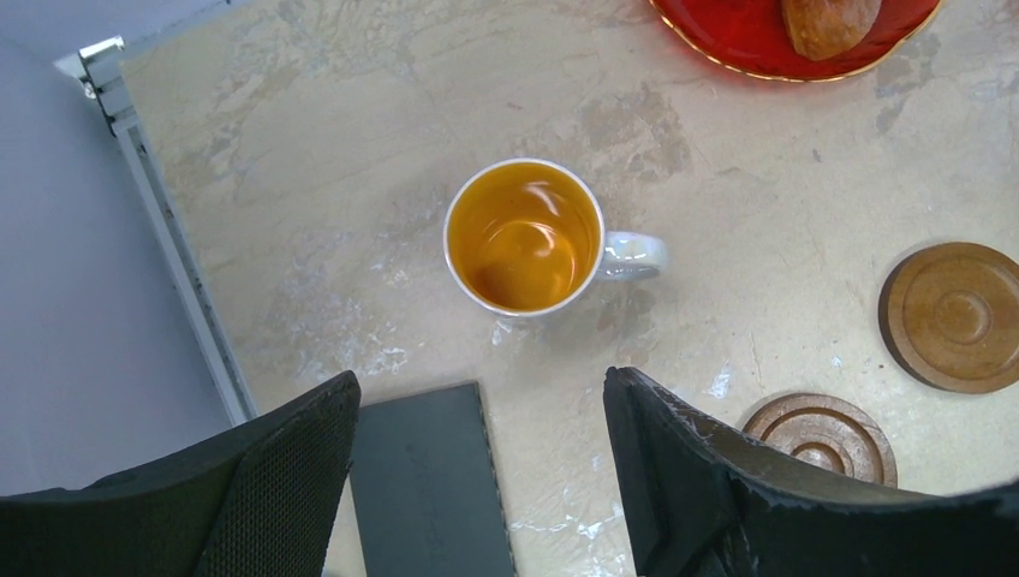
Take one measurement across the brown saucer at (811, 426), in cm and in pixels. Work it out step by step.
Physical size ≈ 9.8 cm
Edge pixels: (760, 410), (893, 454)
Size in pixels = √((893 - 760)² + (454 - 410)²) = 140 px
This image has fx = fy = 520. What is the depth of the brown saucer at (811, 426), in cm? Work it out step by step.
Depth = focal length · physical size / size in pixels = 520 · 9.8 / 140 = 36.4 cm
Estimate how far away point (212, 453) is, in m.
0.085
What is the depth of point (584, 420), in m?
0.381
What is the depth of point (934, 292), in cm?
37.3
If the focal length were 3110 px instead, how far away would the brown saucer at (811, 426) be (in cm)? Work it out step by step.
Depth = focal length · physical size / size in pixels = 3110 · 9.8 / 140 = 217.7 cm
